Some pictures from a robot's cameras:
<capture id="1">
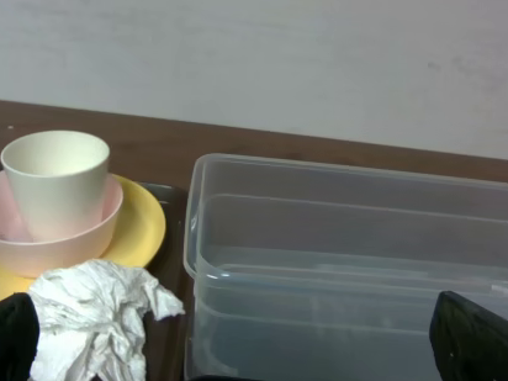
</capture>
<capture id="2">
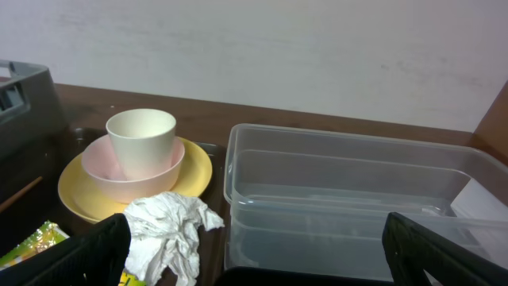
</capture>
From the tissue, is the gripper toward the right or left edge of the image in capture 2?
Right.
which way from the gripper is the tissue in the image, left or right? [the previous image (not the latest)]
Left.
